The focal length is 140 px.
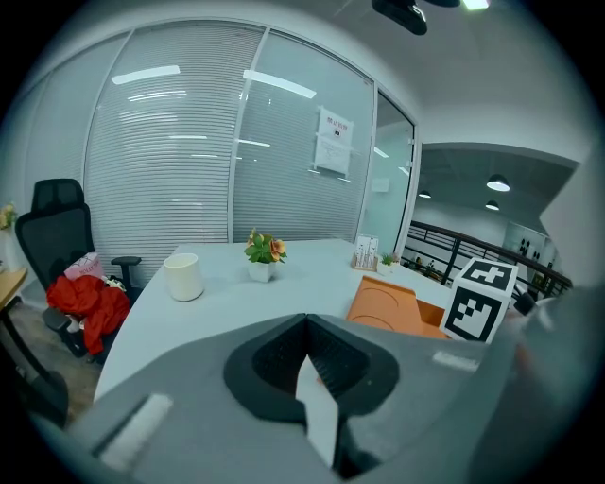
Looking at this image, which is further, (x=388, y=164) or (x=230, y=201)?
(x=388, y=164)

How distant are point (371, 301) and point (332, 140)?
109.7cm

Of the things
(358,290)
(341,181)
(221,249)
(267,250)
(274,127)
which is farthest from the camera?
(341,181)

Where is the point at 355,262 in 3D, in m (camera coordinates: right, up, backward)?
(0.207, -0.071, -0.550)

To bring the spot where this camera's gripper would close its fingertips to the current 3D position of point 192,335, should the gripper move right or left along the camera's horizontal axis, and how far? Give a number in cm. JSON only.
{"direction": "left", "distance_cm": 21.0}

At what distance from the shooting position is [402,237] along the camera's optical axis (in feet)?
5.68

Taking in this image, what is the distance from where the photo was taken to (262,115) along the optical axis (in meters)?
0.68

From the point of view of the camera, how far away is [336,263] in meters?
0.59

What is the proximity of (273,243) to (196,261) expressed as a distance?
0.19 meters

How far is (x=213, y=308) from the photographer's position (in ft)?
0.88

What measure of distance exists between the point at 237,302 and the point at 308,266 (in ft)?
0.96

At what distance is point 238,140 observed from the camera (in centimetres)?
66.6

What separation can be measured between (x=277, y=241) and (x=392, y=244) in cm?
195.0

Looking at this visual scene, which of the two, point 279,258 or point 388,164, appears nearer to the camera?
point 279,258

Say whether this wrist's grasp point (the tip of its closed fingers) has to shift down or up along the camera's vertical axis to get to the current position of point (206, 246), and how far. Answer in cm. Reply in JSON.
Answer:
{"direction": "up", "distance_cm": 4.5}

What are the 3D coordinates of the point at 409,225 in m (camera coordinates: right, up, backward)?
(1.447, 0.262, -1.691)

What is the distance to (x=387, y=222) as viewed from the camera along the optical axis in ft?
6.11

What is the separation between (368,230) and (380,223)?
23.2 centimetres

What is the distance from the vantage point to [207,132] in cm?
58.8

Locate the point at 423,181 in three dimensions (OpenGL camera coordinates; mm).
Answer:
(4455, 2368, -4138)

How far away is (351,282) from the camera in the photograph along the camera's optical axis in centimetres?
45.2

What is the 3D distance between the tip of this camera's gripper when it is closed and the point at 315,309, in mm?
228

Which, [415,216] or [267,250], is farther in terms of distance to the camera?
[415,216]

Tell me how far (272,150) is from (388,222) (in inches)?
69.62

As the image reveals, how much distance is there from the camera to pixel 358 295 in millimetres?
273

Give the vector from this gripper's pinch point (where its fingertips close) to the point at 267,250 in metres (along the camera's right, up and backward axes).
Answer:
(-0.100, 0.037, -0.237)

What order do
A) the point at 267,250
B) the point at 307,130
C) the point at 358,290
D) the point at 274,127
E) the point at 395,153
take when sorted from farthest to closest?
the point at 395,153 > the point at 307,130 > the point at 274,127 > the point at 267,250 > the point at 358,290
